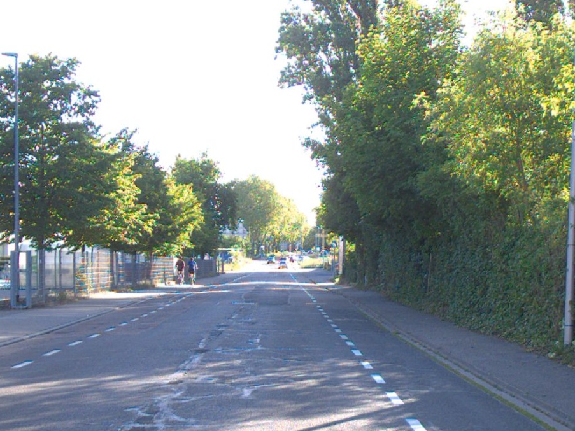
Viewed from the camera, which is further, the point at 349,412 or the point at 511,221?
the point at 511,221

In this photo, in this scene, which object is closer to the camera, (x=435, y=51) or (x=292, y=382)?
(x=292, y=382)

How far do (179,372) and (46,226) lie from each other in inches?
883

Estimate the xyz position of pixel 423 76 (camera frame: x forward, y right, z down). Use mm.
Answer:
(28160, 3717, -3620)

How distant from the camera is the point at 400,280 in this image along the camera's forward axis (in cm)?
3907

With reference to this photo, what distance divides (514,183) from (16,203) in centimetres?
1952

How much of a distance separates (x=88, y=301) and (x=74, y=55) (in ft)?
26.4

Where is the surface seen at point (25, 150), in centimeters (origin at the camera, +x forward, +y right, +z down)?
(3399, -859, -203)

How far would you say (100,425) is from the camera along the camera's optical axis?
370 inches

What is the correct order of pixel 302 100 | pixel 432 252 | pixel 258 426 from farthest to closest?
pixel 302 100, pixel 432 252, pixel 258 426

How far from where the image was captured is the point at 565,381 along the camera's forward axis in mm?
12807

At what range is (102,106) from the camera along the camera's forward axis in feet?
119

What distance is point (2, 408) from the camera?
1054cm

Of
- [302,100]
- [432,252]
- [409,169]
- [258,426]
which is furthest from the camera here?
[302,100]

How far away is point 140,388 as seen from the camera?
12.0 meters

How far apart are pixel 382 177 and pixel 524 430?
63.7 feet

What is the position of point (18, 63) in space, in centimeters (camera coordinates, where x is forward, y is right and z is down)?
(3319, -858, -461)

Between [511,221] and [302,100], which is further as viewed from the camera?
[302,100]

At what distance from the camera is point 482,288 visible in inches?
934

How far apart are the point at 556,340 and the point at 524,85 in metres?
6.10

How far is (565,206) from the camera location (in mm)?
18147

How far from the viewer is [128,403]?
10.7 meters

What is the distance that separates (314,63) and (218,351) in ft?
195
